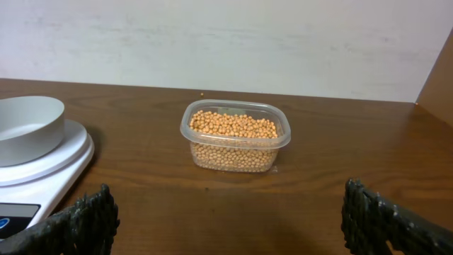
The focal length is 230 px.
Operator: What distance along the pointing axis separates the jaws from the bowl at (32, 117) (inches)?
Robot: Around 9.4 inches to go.
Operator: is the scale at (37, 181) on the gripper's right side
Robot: No.
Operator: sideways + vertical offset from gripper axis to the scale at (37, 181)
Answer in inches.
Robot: Shift 9.2 inches left and 4.3 inches down.
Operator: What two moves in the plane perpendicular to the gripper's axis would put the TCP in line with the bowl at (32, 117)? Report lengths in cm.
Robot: The gripper should go 28.7 centimeters left and 5.6 centimeters down.
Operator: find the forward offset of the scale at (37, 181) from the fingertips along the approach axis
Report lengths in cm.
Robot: 15.4 centimeters or so.
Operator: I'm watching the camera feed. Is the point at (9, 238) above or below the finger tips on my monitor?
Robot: In the photo, the point at (9, 238) is below the finger tips.
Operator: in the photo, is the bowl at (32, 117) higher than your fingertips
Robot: Yes.
